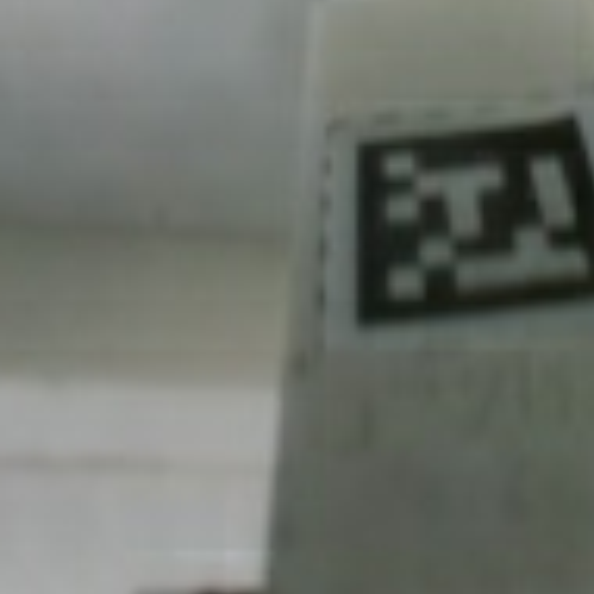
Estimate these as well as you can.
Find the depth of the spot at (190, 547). 13.6 centimeters
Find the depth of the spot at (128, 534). 13.7 centimeters
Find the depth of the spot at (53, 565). 13.9 centimeters
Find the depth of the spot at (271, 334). 13.8 centimeters
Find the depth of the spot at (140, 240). 15.5 centimeters
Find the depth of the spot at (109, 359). 13.6 centimeters
